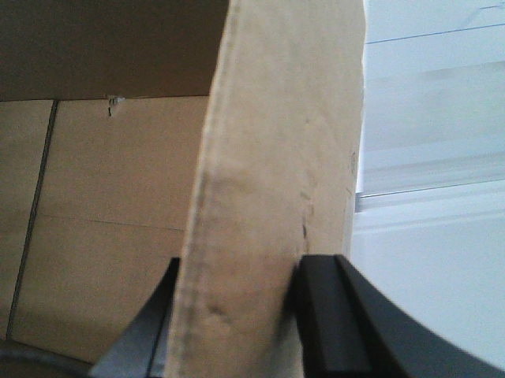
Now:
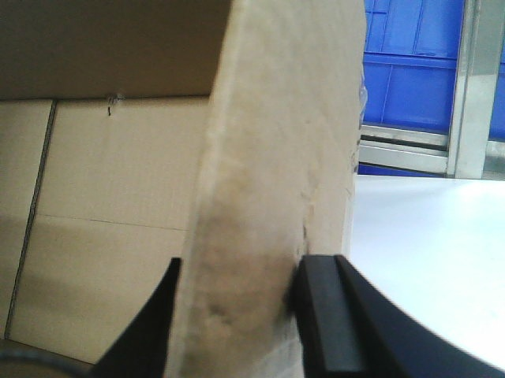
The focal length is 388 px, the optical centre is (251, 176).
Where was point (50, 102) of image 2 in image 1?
[50, 103]
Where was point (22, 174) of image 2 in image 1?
[25, 176]
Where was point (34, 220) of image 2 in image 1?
[35, 222]
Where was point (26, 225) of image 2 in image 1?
[27, 227]
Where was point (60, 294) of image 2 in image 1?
[64, 295]
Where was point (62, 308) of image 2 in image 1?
[66, 309]
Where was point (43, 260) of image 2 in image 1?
[46, 261]
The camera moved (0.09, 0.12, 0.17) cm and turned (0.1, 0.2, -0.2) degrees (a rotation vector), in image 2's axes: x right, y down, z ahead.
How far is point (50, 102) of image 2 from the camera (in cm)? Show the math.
Match in image 1: (50, 103)
Lens distortion: small
Without the rotation = (50, 103) rotated by (-0.1, -0.2, 0.2) degrees = (49, 103)
Disparity in x = 49 - 50 = -1 px, too small to triangulate
Estimated depth ~ 43.1 cm
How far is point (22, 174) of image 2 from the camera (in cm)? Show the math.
Match in image 1: (25, 176)
Lens distortion: small
Without the rotation = (25, 176) rotated by (-0.1, -0.2, 0.2) degrees = (23, 176)
Disparity in y = 176 - 174 = 2 px, too small to triangulate
Estimated depth ~ 42.5 cm
